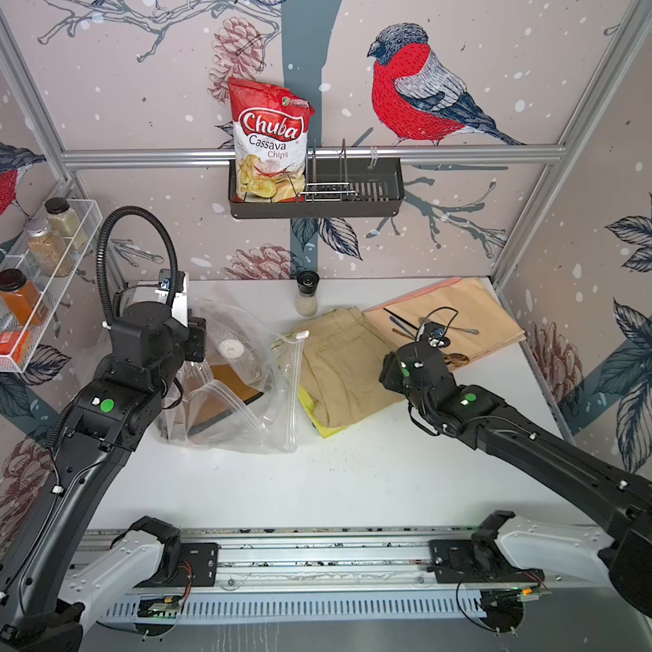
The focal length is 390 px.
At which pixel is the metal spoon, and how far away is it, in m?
(471, 330), 1.120 m
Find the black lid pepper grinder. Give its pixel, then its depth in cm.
(307, 280), 107.8 cm
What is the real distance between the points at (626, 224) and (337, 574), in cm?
89.2
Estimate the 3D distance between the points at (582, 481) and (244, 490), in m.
0.612
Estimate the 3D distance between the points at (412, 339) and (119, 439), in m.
0.837
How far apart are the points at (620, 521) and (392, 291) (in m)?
0.835
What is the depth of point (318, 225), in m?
1.159
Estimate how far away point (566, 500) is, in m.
0.479
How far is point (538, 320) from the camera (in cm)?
108.8
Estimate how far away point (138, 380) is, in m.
0.484
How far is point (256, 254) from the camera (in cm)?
122.5
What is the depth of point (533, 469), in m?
0.501
